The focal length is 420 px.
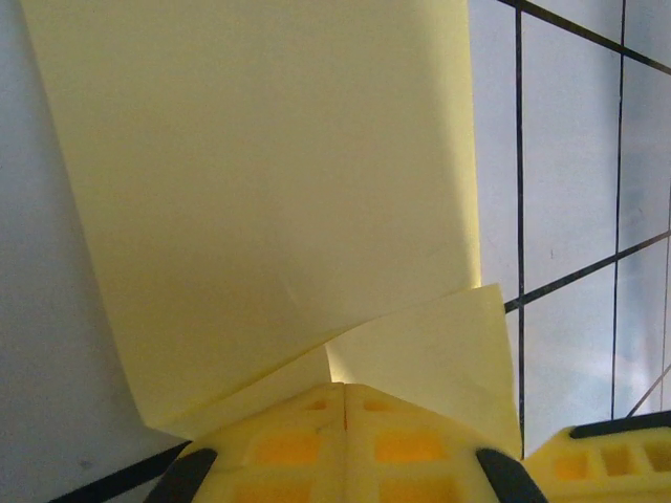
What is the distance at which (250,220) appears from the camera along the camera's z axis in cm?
7.9

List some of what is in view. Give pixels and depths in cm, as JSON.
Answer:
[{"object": "sheet", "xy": [273, 189], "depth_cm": 8.1}]

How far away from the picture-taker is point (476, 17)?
12.0 cm

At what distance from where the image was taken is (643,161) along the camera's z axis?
0.227m

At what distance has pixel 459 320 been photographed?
0.402 feet

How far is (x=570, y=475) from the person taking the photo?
0.389 ft

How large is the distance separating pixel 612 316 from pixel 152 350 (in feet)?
0.743

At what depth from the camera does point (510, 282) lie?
0.142 metres

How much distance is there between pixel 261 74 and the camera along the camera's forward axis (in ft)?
0.256

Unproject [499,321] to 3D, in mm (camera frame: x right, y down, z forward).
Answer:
(55, 22, 138)

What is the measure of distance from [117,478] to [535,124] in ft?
0.512

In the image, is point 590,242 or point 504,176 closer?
point 504,176

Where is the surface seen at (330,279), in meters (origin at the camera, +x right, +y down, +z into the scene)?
(-0.001, 0.006, 0.092)

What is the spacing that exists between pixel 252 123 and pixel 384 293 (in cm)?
5.1

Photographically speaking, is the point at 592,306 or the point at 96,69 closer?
the point at 96,69

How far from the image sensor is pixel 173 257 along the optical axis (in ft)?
0.230

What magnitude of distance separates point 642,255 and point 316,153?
238mm

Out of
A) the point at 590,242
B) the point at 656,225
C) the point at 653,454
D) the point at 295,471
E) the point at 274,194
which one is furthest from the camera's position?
the point at 656,225
